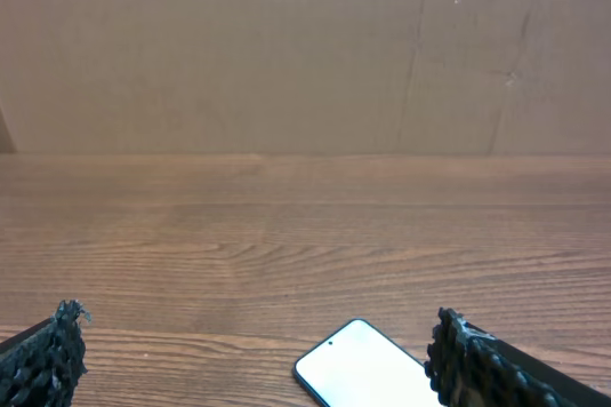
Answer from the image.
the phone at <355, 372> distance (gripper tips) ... 20cm
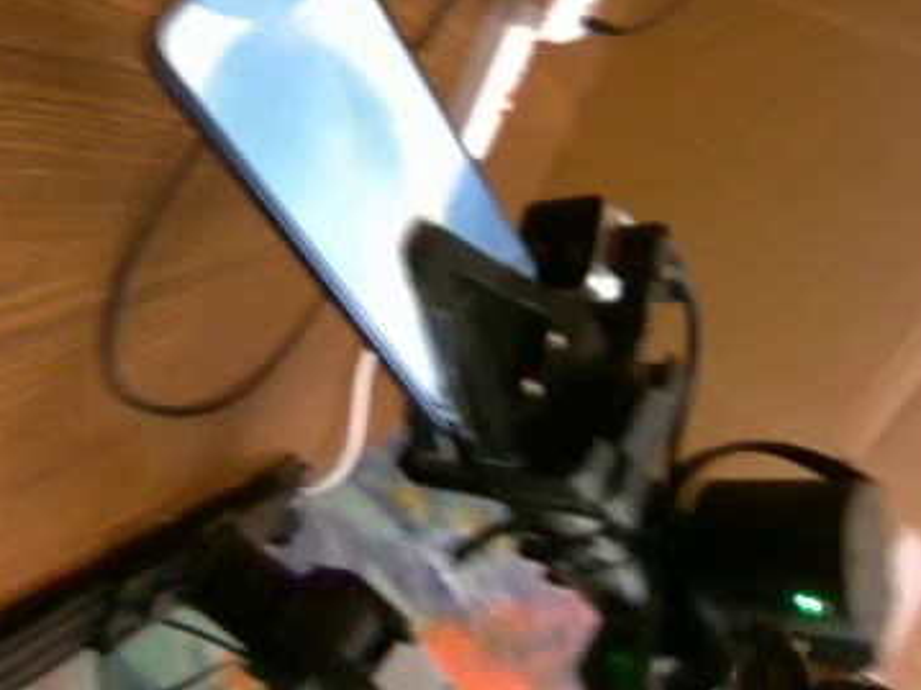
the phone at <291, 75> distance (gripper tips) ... 17cm
